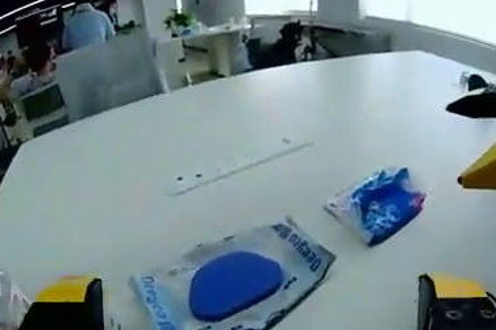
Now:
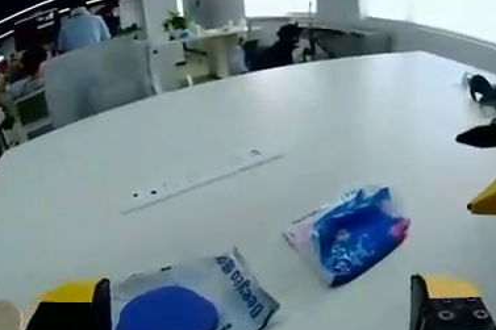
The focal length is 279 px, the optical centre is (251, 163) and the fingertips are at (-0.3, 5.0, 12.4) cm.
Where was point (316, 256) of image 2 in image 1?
[358, 220]
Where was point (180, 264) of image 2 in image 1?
[240, 234]
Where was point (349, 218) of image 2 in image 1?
[377, 192]
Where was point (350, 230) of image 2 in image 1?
[379, 202]
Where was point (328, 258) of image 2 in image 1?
[365, 222]
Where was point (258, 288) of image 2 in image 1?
[316, 245]
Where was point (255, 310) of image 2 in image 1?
[315, 265]
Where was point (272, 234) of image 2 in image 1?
[315, 207]
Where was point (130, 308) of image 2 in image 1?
[201, 274]
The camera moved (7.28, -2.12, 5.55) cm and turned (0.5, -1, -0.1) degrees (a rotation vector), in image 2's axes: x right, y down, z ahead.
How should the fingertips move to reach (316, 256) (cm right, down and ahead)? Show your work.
Same point in image 1: (358, 220)
Lens distortion: small
Corrected for the turn = (358, 220) rotated by (-0.5, 1, 0.1) degrees = (364, 223)
Disparity in x = 364 - 316 = 48 px
Pixels from centre = 364 - 251 = 113 px
Depth = (focal length × move right - pixels from centre × move ahead) / disparity = (279 × 7.28 - 113 × 5.55) / 48 = (2031.12 - 627.15) / 48 = 1403.97 / 48 = 29.2 cm
Right of the camera ≈ 7.2 cm
Down from the camera ≈ 10.4 cm
Offset = (right, down, depth) - fingertips = (7.2, 10.4, 29.2) - (-0.3, 5.0, 12.4) = (7.5, 5.4, 16.8) cm
Would the fingertips close on that exact spot? no
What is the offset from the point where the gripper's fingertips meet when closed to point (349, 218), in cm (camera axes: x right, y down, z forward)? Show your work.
Same point in image 1: (377, 192)
Lens distortion: too large to triangulate
Depth by eye ≈ 31.3 cm
Right of the camera ≈ 11.6 cm
Down from the camera ≈ 6.6 cm
Offset = (right, down, depth) - fingertips = (11.6, 6.6, 31.3) - (-0.3, 5.0, 12.4) = (11.9, 1.6, 18.9) cm
Would the fingertips close on that exact spot? no
